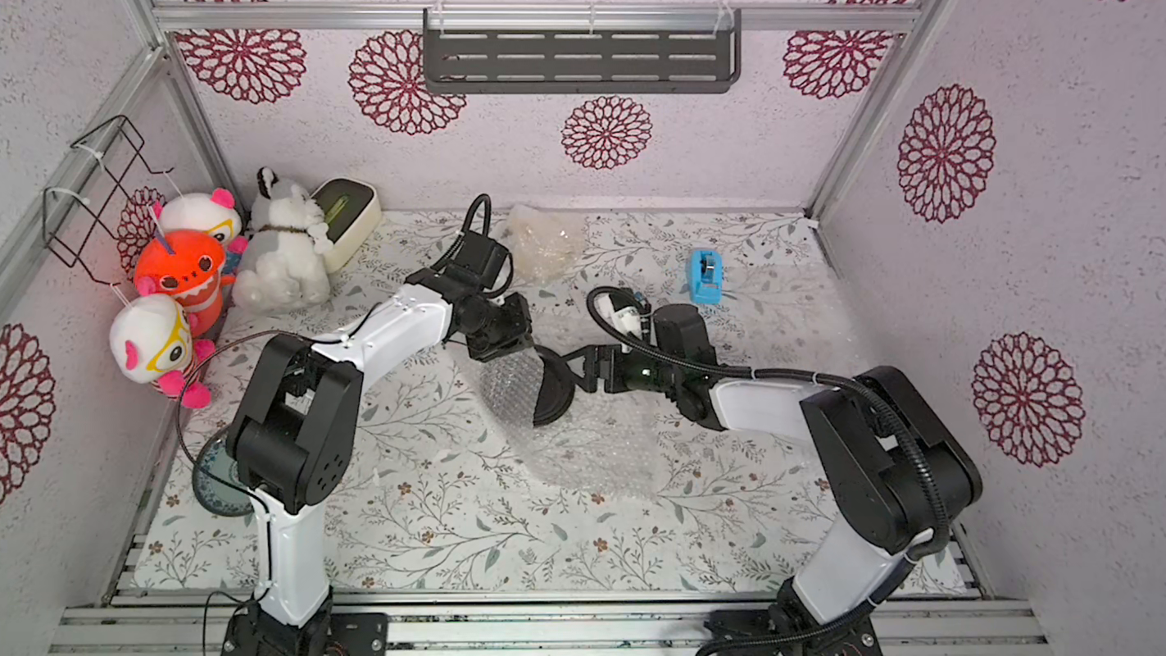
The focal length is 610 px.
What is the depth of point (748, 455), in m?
0.92
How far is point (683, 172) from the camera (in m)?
1.22
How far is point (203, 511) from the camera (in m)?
0.85
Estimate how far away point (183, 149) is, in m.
1.09
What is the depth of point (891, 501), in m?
0.47
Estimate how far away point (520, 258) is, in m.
1.12
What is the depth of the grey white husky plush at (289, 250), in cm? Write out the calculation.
Edge pixels: (276, 310), (302, 190)
Real span ≈ 20.8 cm
Apparent span = √((302 − 276)² + (310 − 190)²) = 123 px
Distance from the camera = focal length × real span ÷ apparent span = 610 × 20.8 ÷ 123 = 103.2 cm
